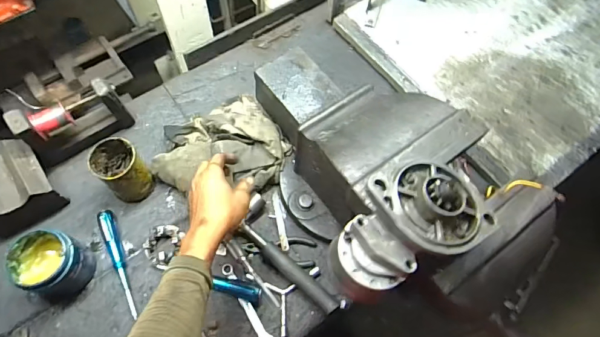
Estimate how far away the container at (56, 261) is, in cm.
60.6
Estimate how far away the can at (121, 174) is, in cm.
67.5
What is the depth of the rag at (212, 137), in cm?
72.1
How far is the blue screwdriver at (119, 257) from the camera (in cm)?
65.4
